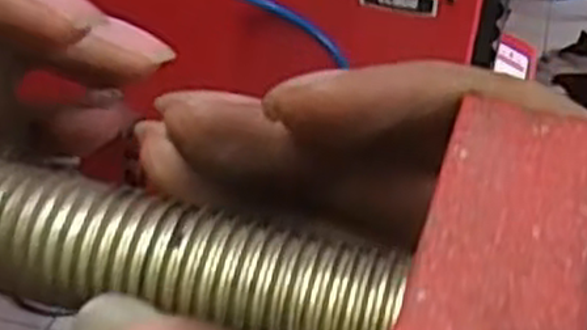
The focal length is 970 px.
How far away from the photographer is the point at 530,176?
11.4 cm

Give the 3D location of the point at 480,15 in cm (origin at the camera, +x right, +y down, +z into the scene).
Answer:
(24.7, -19.8, 125.7)

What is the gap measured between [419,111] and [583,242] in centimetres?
2.9

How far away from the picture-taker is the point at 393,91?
4.88 inches

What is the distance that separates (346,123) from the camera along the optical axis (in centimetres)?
12.5

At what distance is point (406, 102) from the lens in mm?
124

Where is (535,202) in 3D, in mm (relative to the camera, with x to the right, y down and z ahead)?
(28, 4, 111)

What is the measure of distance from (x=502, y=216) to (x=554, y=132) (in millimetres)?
16

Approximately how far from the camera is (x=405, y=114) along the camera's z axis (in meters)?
0.125

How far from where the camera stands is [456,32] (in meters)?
1.271

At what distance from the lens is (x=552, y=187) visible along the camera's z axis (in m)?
0.112

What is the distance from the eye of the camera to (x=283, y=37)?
1313 mm

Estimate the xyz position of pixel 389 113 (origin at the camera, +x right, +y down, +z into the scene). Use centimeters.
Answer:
(1.2, -0.7, 12.4)

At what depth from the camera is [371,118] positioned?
125 mm

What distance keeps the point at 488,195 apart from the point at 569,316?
0.71 inches

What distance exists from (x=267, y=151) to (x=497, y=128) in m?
0.033

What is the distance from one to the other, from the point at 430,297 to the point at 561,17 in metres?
2.595
